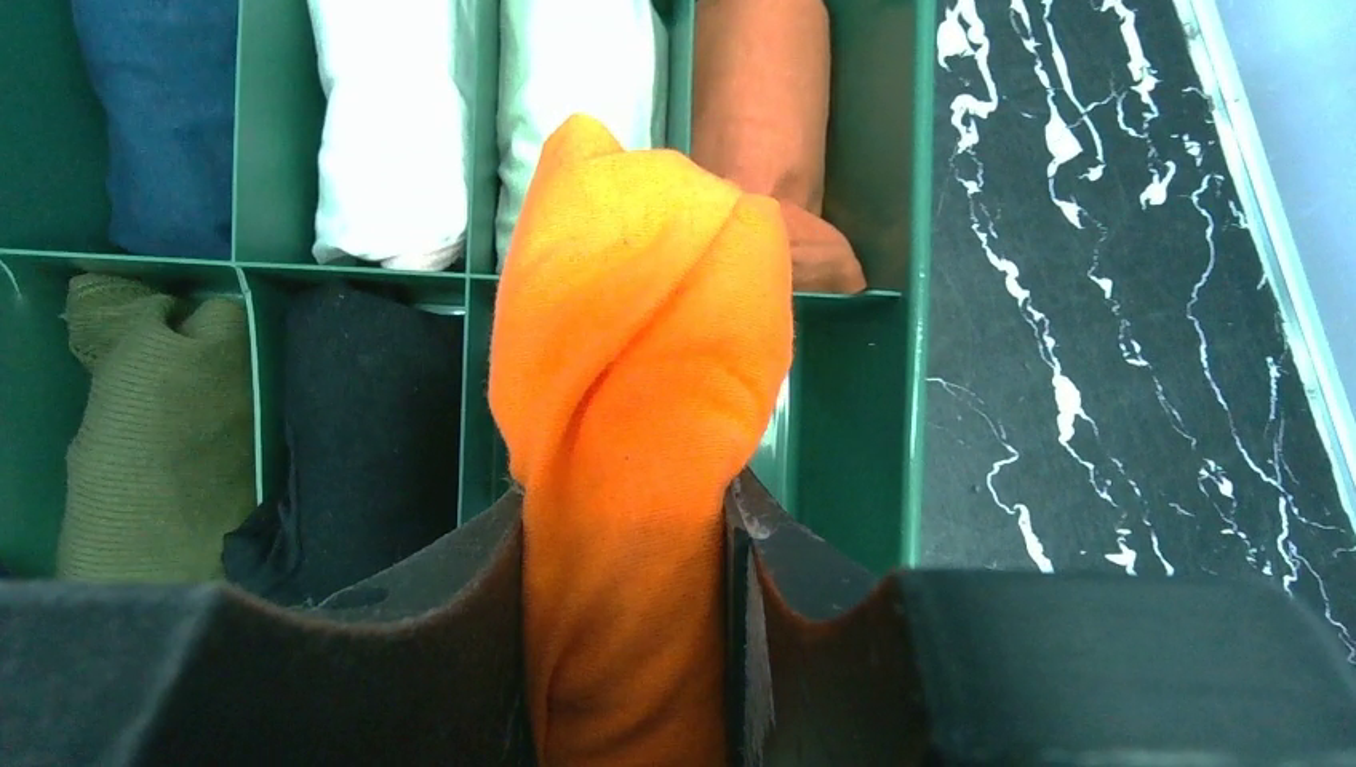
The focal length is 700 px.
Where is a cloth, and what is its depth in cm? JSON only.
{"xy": [642, 304], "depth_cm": 10.6}
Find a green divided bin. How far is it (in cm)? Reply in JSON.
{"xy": [840, 454], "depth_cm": 22.8}
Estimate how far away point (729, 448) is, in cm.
11.2
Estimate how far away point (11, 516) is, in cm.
18.3
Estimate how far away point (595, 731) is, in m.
0.11
